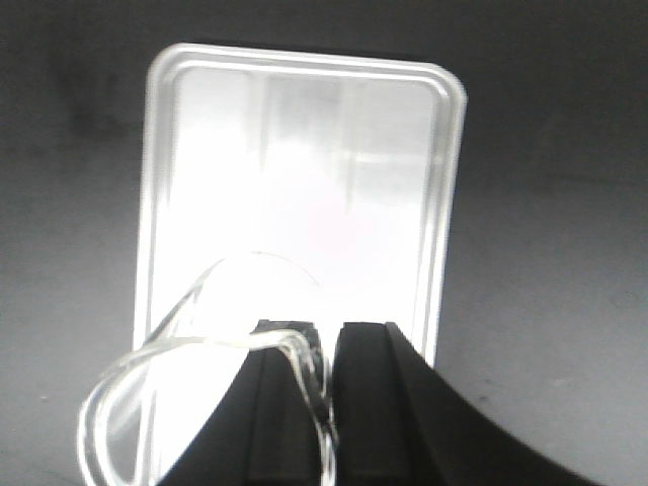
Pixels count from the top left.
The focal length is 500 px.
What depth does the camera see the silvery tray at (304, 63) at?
Approximately 24.6 cm
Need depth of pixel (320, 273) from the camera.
Approximately 25.5 cm
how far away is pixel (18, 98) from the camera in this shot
Approximately 25.8 cm
